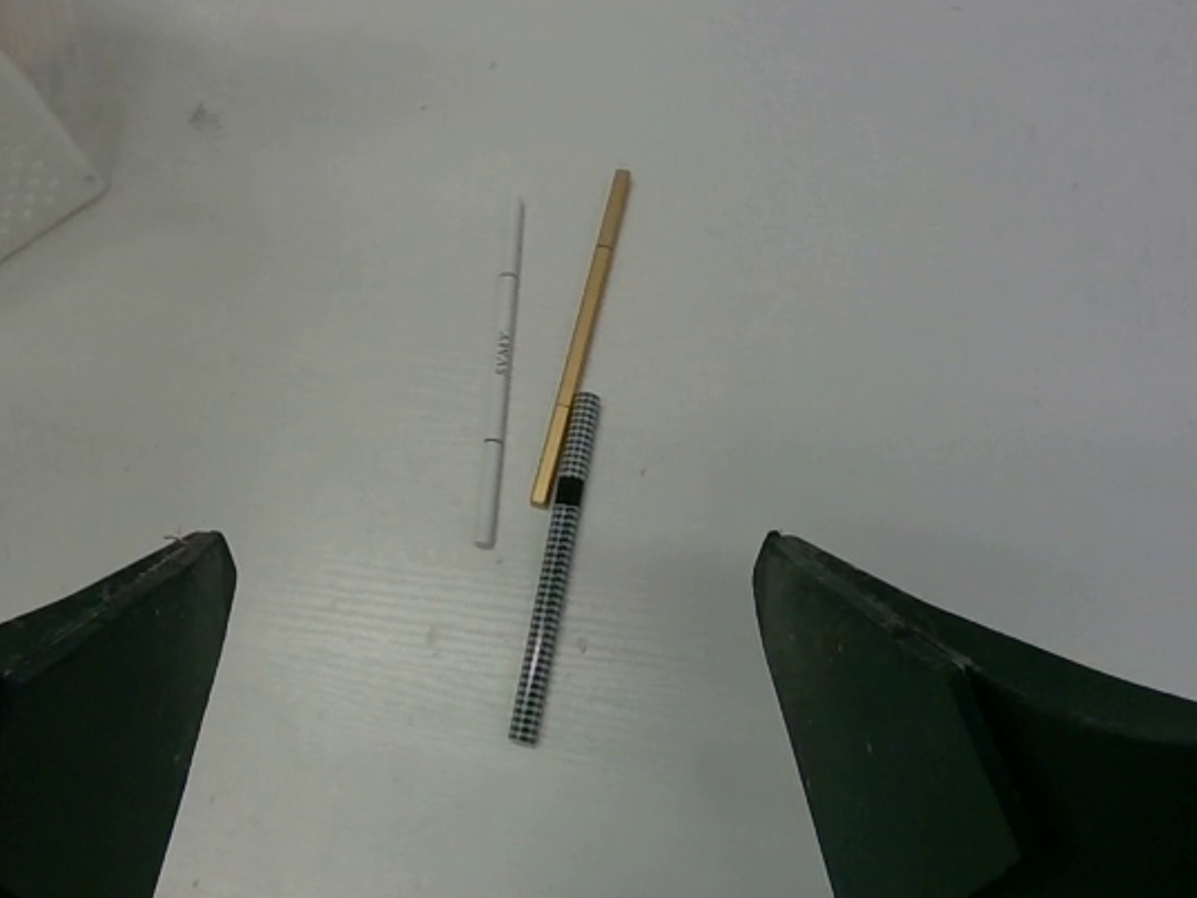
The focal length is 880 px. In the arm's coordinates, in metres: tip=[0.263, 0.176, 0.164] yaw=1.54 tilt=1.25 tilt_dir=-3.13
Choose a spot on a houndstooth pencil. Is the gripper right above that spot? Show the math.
Houndstooth pencil: at (576, 455)
Going straight down, the gripper lands at: (549, 673)
Offset right in the picture ≈ 0.012 m
Offset up in the picture ≈ 0.077 m
Picture right, in the arm's axes = (cos(yaw), sin(yaw)) = (cos(1.54), sin(1.54)) = (0.031, 1.000)
Picture up, in the arm's axes = (-sin(yaw), cos(yaw)) = (-1.000, 0.031)
Move = offset right × picture right + offset up × picture up = 0.012 × (0.031, 1.000) + 0.077 × (-1.000, 0.031) = (-0.077, 0.014) m
Goal = tip + move = (0.263, 0.176) + (-0.077, 0.014) = (0.186, 0.190) m
Distance to move = √((-0.077)² + 0.014²) = 0.078 m
Lined up (within 0.02 m)? 0.078 ≥ 0.02, so no
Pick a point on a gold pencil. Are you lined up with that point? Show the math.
Gold pencil: at (600, 266)
Going straight down, the gripper lands at: (549, 673)
Offset right in the picture ≈ 0.025 m
Offset up in the picture ≈ 0.160 m
Picture right, in the arm's axes = (cos(yaw), sin(yaw)) = (cos(1.54), sin(1.54)) = (0.031, 1.000)
Picture up, in the arm's axes = (-sin(yaw), cos(yaw)) = (-1.000, 0.031)
Move = offset right × picture right + offset up × picture up = 0.025 × (0.031, 1.000) + 0.160 × (-1.000, 0.031) = (-0.159, 0.030) m
Goal = tip + move = (0.263, 0.176) + (-0.159, 0.030) = (0.104, 0.206) m
Distance to move = √((-0.159)² + 0.030²) = 0.162 m
Lined up (within 0.02 m)? 0.162 ≥ 0.02, so no
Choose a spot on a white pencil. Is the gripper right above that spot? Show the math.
White pencil: at (491, 457)
Going straight down, the gripper lands at: (549, 673)
Offset right in the picture ≈ -0.019 m
Offset up in the picture ≈ 0.079 m
Picture right, in the arm's axes = (cos(yaw), sin(yaw)) = (cos(1.54), sin(1.54)) = (0.031, 1.000)
Picture up, in the arm's axes = (-sin(yaw), cos(yaw)) = (-1.000, 0.031)
Move = offset right × picture right + offset up × picture up = -0.019 × (0.031, 1.000) + 0.079 × (-1.000, 0.031) = (-0.080, -0.017) m
Goal = tip + move = (0.263, 0.176) + (-0.080, -0.017) = (0.183, 0.159) m
Distance to move = √((-0.080)² + (-0.017)²) = 0.082 m
Lined up (within 0.02 m)? 0.082 ≥ 0.02, so no
